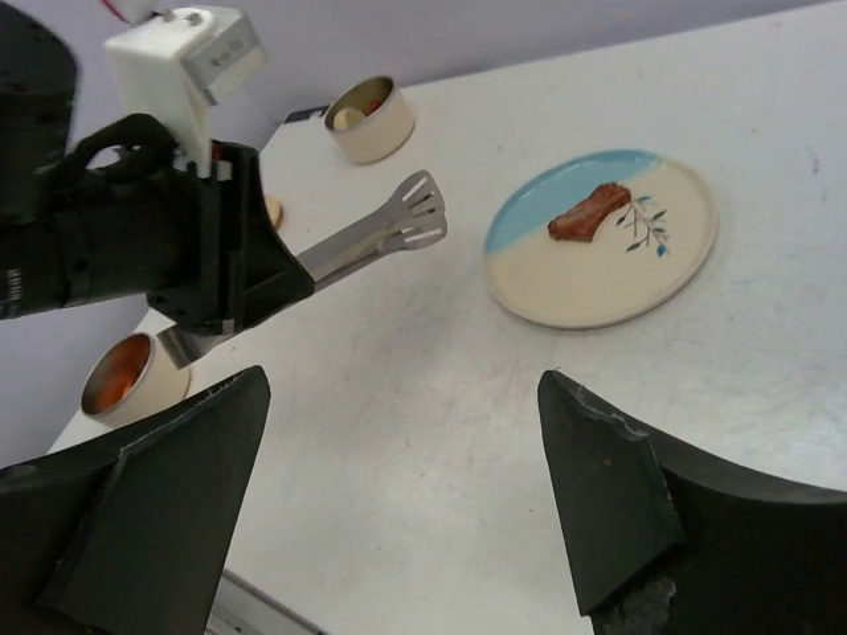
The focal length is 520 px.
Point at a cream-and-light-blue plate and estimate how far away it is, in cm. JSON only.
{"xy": [649, 248], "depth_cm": 44.0}
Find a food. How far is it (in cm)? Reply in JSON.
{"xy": [580, 221], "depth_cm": 47.9}
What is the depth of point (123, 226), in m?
0.228
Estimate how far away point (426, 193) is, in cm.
40.4
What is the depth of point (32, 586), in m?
0.064
